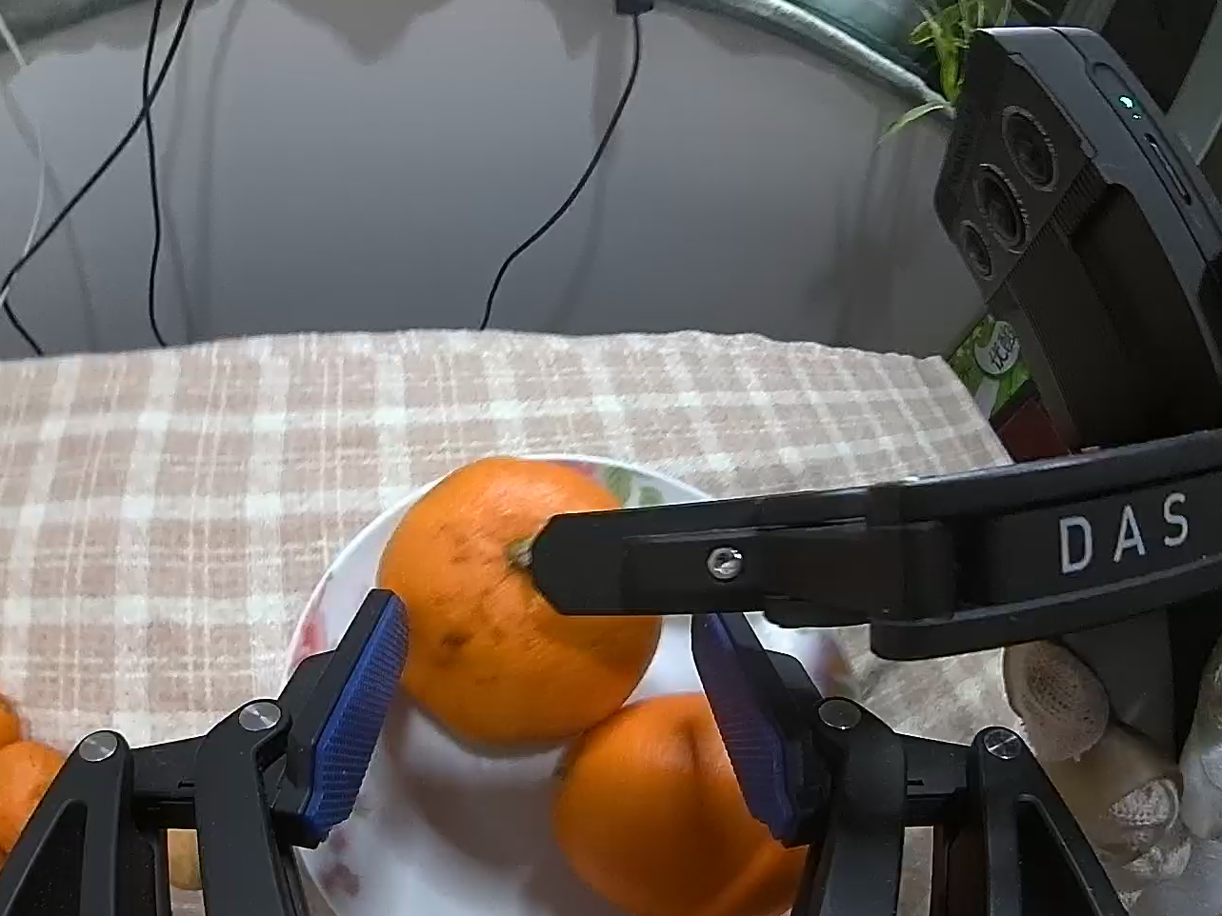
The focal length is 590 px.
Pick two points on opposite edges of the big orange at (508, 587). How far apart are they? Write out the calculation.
Real size ≈ 6.9 cm
Endpoints: (465, 466), (562, 738)
Apparent size = √((562 − 465)² + (738 − 466)²) = 289 px
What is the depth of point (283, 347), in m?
0.236
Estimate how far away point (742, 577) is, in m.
0.079
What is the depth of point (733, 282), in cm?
50.9
